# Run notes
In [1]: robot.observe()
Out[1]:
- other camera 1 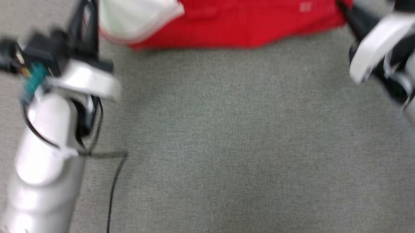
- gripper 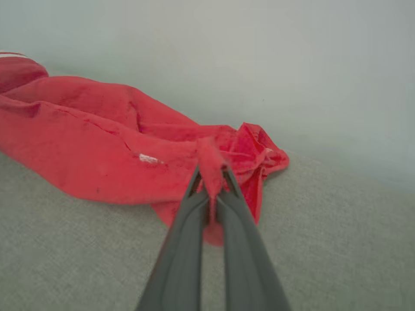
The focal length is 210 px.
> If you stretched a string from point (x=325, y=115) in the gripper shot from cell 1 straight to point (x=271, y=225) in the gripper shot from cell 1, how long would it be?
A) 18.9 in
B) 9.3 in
B) 9.3 in
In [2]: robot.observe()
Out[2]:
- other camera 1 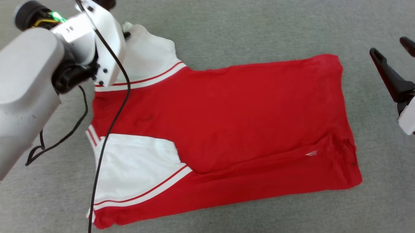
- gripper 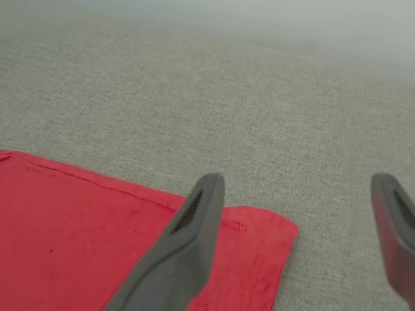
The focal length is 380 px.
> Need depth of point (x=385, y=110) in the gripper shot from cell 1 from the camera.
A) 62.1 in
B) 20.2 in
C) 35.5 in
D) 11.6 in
D) 11.6 in
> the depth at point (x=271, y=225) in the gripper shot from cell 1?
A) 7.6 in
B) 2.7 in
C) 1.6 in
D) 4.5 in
A) 7.6 in
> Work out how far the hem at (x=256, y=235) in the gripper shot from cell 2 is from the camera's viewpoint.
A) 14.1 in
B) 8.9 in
B) 8.9 in
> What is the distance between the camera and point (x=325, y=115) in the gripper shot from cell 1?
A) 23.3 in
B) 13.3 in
B) 13.3 in
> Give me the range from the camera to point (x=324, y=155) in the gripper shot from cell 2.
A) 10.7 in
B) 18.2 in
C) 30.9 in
A) 10.7 in
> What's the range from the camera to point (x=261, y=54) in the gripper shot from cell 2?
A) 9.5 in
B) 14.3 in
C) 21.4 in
B) 14.3 in
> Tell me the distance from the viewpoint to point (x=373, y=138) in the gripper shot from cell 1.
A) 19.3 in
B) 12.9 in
B) 12.9 in
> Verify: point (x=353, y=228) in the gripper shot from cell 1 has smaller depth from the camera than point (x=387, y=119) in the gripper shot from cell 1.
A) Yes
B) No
A) Yes
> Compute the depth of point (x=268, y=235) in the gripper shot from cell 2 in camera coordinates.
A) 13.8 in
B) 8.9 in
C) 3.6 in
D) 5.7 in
B) 8.9 in
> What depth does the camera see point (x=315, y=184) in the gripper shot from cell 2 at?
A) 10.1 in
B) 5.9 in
A) 10.1 in
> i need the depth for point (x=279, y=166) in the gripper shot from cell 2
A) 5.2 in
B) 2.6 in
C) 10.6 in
C) 10.6 in
